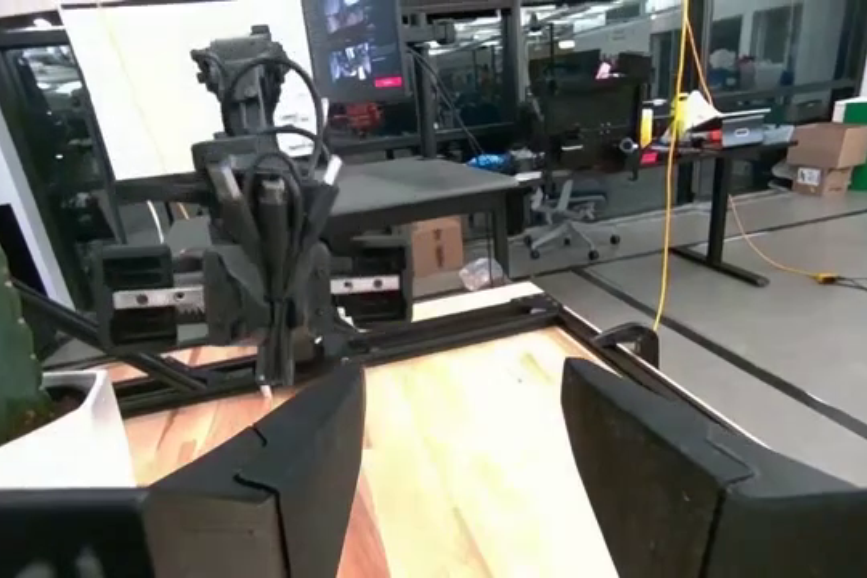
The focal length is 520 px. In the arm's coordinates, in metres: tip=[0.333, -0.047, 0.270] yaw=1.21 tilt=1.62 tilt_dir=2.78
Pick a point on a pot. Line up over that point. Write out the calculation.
Pot: at (69, 455)
Spot straight below the gripper: below the image
Offset right in the image: about -0.295 m
Offset up in the image: about 0.232 m
Image right, in the arm's axes = (cos(yaw), sin(yaw)) = (cos(1.21), sin(1.21)) = (0.353, 0.936)
Image up, in the arm's axes = (-sin(yaw), cos(yaw)) = (-0.936, 0.353)
Move = offset right * image right + offset up * image up = -0.295 * (0.353, 0.936) + 0.232 * (-0.936, 0.353) = (-0.321, -0.194) m
Target = tip + move = (0.333, -0.047) + (-0.321, -0.194) = (0.012, -0.241) m
Length of the move = sqrt((-0.321)^2 + (-0.194)^2) = 0.375 m
Already lined up (within 0.02 m)? 0.375 >= 0.02, so no
